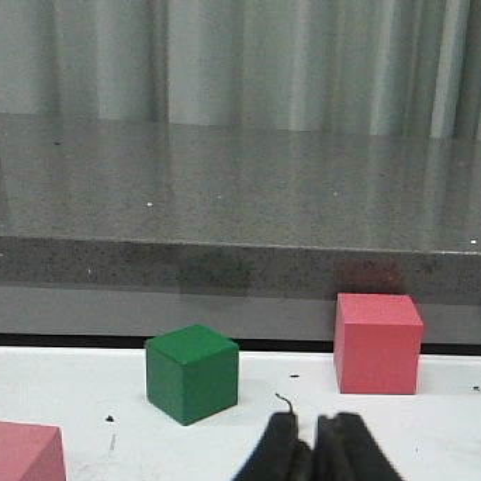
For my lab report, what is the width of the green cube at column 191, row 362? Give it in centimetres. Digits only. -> 6.4
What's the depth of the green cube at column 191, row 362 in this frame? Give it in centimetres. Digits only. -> 46.5
